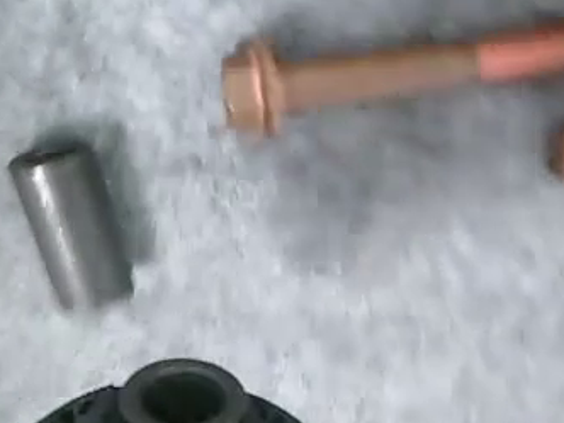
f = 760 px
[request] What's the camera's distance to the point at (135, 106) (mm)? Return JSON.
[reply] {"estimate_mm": 160}
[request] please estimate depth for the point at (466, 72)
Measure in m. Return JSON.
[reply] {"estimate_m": 0.153}
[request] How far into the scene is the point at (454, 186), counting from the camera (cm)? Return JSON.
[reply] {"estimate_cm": 17.3}
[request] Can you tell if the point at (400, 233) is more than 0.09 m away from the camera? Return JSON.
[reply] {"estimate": true}
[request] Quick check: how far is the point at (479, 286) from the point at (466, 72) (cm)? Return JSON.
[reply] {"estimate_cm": 5.5}
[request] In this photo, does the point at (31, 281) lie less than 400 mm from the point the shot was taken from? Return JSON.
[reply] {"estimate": true}
